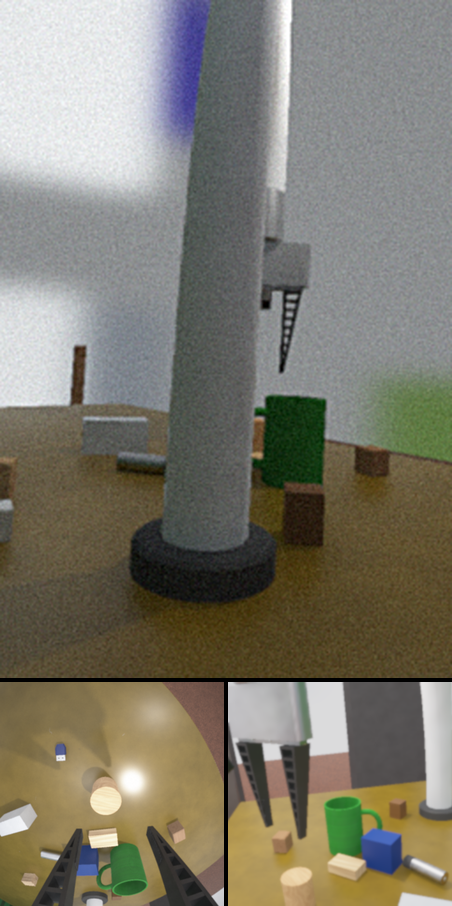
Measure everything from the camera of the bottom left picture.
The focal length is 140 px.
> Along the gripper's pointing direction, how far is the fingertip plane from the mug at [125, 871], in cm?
About 4.2 centimetres along the axis.
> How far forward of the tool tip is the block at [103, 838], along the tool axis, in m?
Around 0.098 metres to go.
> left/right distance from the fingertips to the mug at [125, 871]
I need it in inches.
Just about 1.1 inches right.
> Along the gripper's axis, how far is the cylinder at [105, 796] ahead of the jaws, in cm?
I'd say 6.7 centimetres.
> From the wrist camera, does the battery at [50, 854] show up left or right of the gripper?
From what I can see, left.
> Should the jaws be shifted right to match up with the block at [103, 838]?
No.
